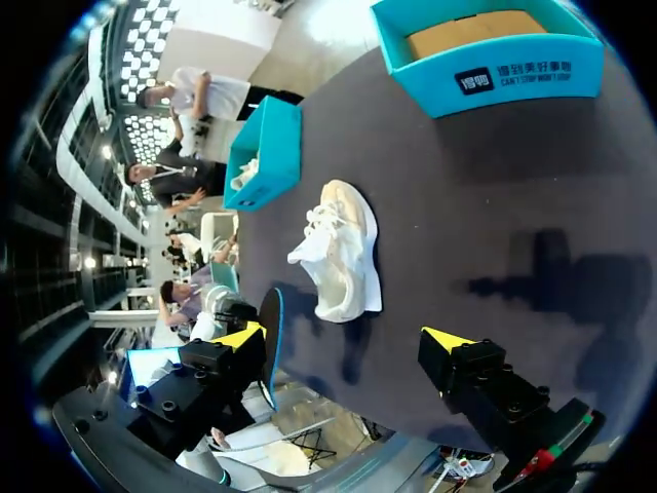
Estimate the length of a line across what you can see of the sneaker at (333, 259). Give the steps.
True size: about 27.1 cm
Edge pixels: (329, 183), (337, 323)
Apparent size = sqrt((337 - 329)^2 + (323 - 183)^2) = 140 px
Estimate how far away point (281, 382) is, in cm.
191.6
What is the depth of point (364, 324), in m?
0.439
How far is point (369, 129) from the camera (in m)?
0.425
